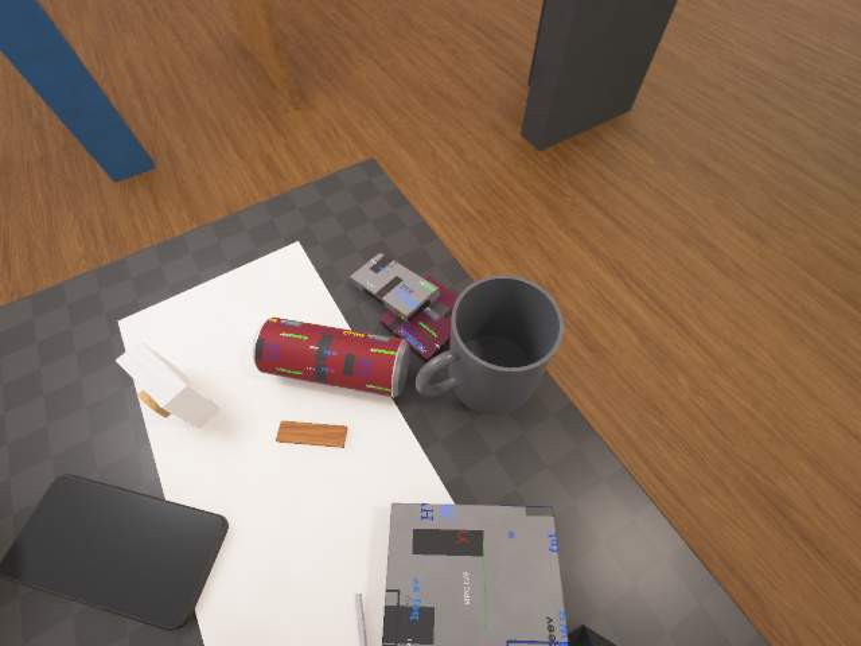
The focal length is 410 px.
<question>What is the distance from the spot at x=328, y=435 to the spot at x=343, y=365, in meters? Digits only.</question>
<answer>0.067</answer>
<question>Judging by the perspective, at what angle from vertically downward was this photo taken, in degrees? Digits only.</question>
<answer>30</answer>
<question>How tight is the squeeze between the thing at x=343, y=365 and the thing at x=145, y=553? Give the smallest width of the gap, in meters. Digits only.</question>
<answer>0.119</answer>
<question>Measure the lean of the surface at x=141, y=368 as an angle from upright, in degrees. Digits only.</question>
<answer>90</answer>
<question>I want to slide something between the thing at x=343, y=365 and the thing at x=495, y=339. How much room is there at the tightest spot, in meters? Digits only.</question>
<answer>0.018</answer>
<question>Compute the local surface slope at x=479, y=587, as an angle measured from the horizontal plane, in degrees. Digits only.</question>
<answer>0</answer>
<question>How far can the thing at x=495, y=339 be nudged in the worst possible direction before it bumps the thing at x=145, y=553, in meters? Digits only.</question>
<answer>0.185</answer>
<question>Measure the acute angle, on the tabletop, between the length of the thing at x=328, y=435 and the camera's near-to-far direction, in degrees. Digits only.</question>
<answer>83</answer>
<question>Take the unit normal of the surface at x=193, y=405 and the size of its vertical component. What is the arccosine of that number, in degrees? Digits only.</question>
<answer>90</answer>
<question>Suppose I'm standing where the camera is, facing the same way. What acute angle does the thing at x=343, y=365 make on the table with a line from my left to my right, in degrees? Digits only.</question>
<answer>11</answer>
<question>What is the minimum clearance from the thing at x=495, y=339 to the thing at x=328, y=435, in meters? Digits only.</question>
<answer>0.076</answer>
